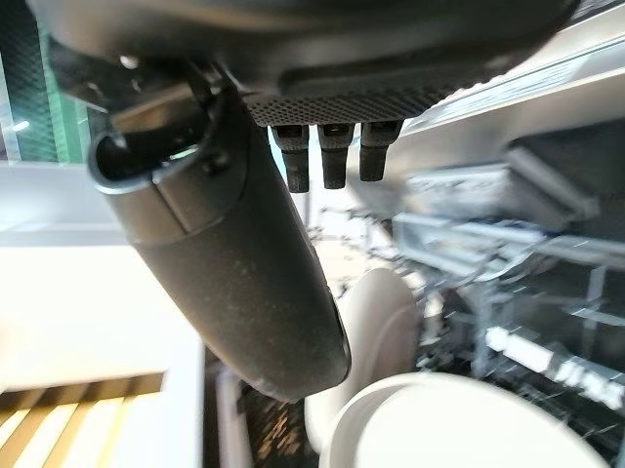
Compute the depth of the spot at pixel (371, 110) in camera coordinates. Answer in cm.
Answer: about 7.1 cm
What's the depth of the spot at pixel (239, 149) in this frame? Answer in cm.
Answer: about 5.4 cm
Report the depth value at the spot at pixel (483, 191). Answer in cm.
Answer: about 27.2 cm
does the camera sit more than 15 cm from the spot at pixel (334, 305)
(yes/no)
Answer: no
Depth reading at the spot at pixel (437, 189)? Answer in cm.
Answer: about 32.0 cm
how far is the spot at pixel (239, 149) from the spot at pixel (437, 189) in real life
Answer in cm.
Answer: about 30.7 cm
